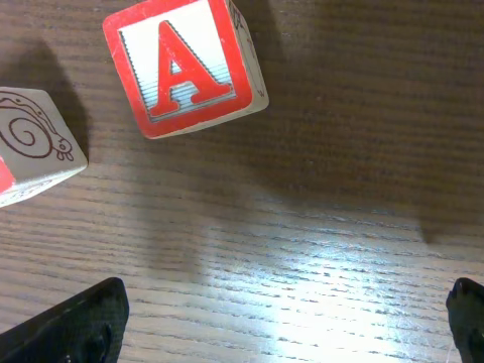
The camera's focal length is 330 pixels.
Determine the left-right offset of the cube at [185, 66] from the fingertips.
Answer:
The arm's lateral step to align the jaws with the cube at [185, 66] is 23 mm left.
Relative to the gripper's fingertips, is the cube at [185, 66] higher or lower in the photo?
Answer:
The cube at [185, 66] is higher in the photo.
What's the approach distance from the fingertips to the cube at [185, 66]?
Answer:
The approach-axis offset between the TCP and the cube at [185, 66] is 10 mm.
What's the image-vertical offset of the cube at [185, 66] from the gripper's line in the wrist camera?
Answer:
In the gripper frame, the vertical correction needed to align with the cube at [185, 66] is 63 mm up.
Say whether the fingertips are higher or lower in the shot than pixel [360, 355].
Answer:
In the shot, the fingertips appear higher than pixel [360, 355].
